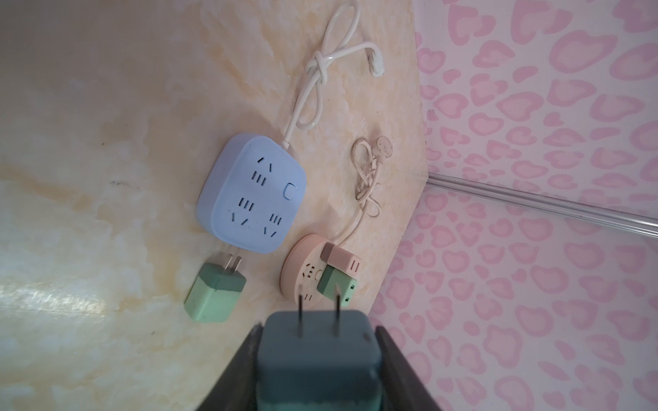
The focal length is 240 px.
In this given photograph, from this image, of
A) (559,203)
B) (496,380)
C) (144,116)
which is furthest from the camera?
(559,203)

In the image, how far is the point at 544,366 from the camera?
0.568 m

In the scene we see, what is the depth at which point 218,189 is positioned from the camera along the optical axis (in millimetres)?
189

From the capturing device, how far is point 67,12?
119mm

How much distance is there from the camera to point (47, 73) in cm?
11.9

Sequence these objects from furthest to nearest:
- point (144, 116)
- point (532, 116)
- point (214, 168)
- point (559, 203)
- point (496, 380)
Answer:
point (559, 203)
point (496, 380)
point (532, 116)
point (214, 168)
point (144, 116)

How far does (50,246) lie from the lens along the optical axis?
0.136m

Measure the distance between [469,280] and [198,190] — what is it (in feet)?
2.445

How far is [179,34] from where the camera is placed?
0.532ft

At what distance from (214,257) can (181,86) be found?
5.75 inches

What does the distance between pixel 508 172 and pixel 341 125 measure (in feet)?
1.932

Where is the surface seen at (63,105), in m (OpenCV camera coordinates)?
(-0.153, -0.054, 0.127)

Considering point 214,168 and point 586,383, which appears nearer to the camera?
point 214,168

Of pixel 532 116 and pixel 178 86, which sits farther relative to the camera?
pixel 532 116

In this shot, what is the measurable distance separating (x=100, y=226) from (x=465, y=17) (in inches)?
23.15

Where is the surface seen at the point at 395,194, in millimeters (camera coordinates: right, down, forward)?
(167, -26, 604)

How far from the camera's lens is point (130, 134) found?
0.154m

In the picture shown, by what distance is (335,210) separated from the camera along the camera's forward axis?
1.283ft

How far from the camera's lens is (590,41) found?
0.389 m

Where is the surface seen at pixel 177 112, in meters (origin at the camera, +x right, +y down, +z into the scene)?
(-0.116, -0.067, 0.173)

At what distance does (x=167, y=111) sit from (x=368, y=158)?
1.066ft

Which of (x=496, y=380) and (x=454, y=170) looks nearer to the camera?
(x=496, y=380)

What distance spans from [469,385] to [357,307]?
325 mm
